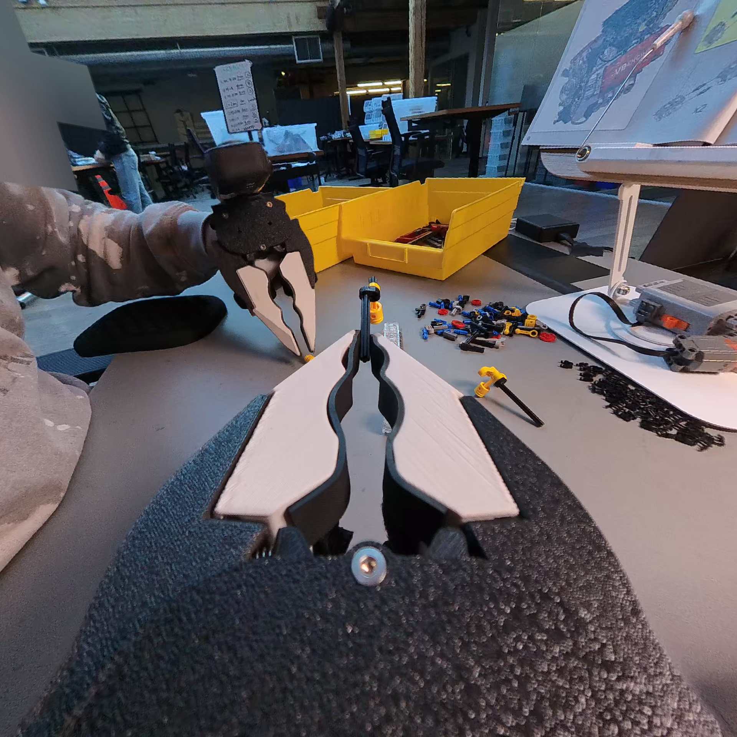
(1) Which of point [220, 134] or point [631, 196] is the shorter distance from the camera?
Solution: point [631, 196]
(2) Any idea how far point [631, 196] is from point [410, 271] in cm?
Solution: about 27.9 centimetres
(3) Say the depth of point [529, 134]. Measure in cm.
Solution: about 33.5 centimetres
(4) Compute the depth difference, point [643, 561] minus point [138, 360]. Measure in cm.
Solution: about -20.7 centimetres
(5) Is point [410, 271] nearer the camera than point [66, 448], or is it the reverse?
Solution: point [66, 448]
